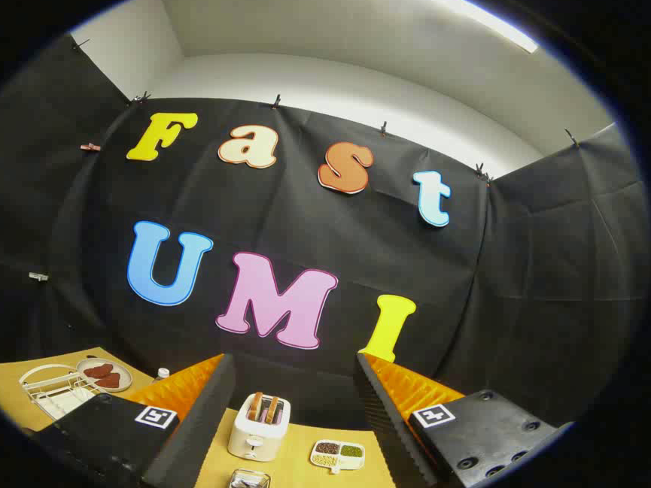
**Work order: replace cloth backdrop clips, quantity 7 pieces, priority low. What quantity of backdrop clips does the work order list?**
The work order lists 7 pieces.

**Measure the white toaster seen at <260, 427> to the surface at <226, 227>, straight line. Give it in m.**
0.670 metres

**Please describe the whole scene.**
A two-fingered gripper with orange pads reaches over a yellowish table holding a toaster, a plate of food, a wire rack and a divided dish. Behind the table, black cloth is hung up with clips, and large colourful letters on it spell Fast UMI.

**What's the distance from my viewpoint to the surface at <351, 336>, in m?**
0.766 metres

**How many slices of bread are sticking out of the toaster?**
Two slices.

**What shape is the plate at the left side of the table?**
The plate is round.

